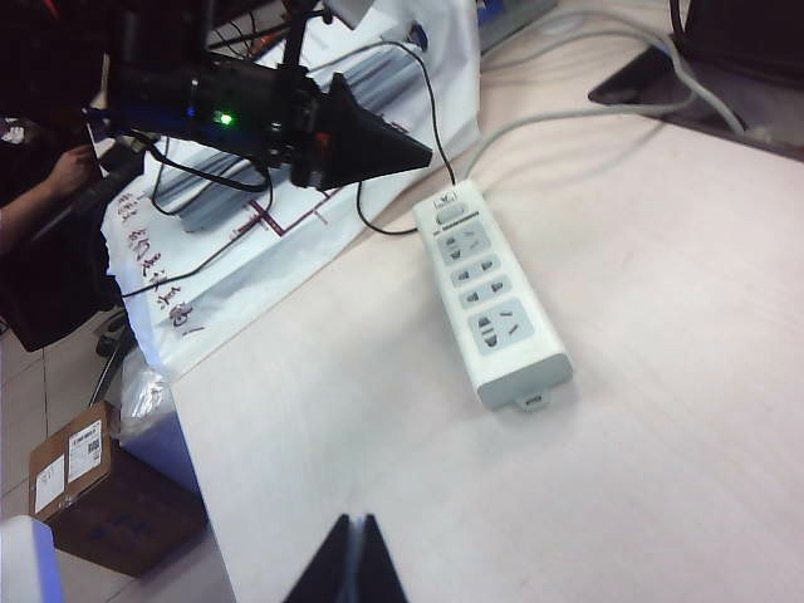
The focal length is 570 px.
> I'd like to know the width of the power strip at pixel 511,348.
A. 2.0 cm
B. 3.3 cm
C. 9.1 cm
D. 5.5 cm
D.
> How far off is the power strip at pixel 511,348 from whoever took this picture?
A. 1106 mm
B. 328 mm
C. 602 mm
B.
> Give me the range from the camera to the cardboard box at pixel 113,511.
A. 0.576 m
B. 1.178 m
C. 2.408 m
B.
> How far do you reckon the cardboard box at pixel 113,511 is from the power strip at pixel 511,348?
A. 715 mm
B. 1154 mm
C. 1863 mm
B.
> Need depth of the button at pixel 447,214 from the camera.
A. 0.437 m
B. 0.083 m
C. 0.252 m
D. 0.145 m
A.
